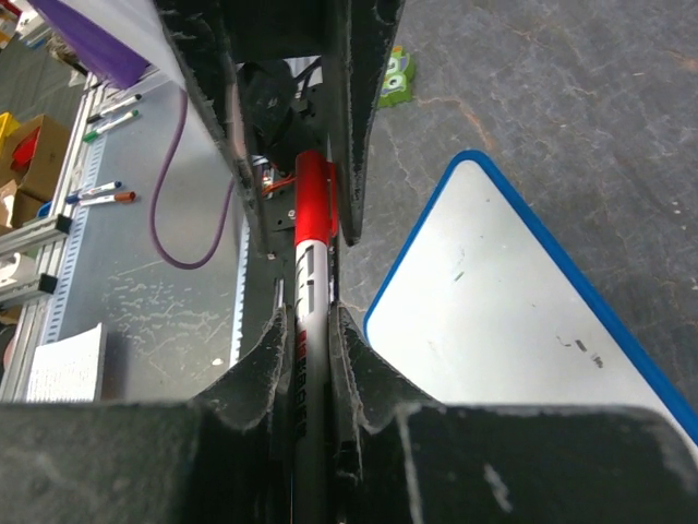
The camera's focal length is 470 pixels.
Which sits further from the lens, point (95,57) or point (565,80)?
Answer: point (95,57)
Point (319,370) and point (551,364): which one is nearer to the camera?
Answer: point (319,370)
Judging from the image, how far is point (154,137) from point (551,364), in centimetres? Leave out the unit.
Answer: 70.0
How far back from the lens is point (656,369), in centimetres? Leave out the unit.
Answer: 20.0
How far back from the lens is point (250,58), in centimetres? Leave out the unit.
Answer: 17.9
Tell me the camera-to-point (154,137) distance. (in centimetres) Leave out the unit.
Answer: 74.5
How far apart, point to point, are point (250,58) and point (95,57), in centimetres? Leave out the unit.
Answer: 78.0
